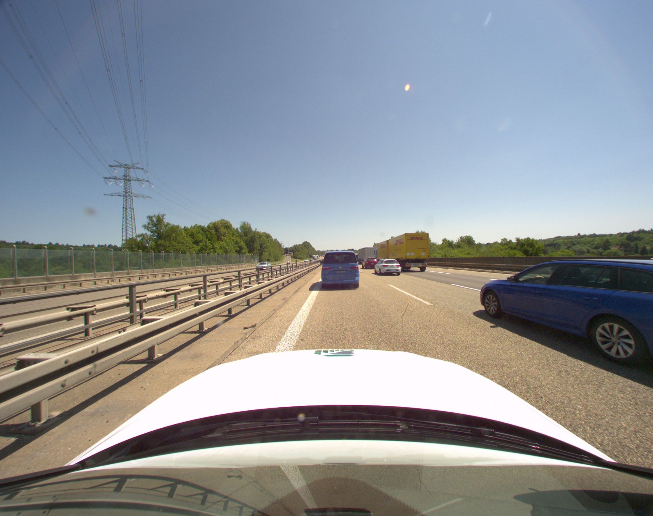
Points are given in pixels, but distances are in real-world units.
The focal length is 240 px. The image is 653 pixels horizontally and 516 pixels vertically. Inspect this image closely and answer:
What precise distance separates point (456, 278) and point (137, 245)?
74.9 m

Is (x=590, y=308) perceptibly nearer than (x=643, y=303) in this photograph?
No

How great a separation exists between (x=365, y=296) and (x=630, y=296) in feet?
22.0

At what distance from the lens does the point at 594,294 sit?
375 cm

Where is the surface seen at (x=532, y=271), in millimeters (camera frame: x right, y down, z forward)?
(4209, 306, 5115)

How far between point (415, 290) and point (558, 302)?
22.9 feet

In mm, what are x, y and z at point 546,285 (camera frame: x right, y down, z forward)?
(4060, 543, 4616)

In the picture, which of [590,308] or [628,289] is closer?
[628,289]

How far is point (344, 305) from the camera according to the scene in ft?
25.2

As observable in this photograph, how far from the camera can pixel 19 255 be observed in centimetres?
1887

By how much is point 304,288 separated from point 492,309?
26.1 ft

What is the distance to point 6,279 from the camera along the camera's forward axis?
17975 millimetres

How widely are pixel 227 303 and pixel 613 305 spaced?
647 centimetres

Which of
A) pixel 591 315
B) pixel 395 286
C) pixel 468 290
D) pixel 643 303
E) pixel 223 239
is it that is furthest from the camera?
pixel 223 239

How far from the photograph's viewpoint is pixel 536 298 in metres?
4.79

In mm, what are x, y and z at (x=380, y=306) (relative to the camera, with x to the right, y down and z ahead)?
(1509, 1523, 7503)

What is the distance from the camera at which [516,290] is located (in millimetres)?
5325

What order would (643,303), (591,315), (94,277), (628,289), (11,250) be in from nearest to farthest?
(643,303), (628,289), (591,315), (11,250), (94,277)

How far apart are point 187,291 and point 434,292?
9632mm

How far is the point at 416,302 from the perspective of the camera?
801cm

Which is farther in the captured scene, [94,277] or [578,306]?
[94,277]

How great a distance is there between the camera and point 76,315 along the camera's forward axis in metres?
4.88

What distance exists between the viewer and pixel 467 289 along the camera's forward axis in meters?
11.5
